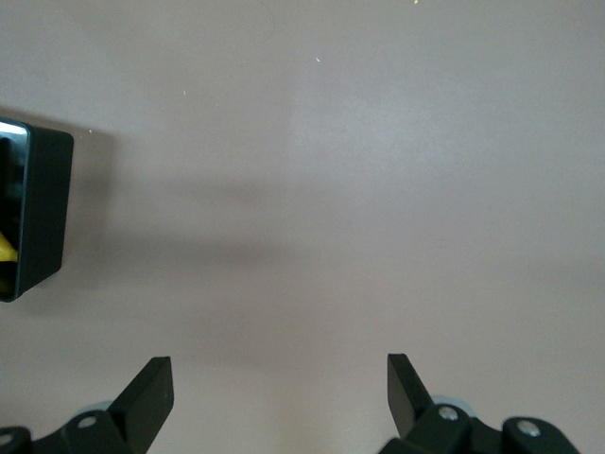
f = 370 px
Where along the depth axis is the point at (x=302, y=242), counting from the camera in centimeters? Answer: 56.9 centimetres.
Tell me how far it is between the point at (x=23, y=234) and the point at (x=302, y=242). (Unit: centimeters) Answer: 37.6 centimetres.
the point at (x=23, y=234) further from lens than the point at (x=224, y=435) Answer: Nope.
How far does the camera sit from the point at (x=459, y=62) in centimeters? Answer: 51.2 centimetres.
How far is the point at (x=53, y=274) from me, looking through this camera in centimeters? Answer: 58.9 centimetres.
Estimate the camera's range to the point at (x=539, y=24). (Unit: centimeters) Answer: 50.0 centimetres.
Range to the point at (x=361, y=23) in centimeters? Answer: 50.5 centimetres.
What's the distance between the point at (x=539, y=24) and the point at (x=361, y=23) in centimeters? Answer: 24.5 centimetres.
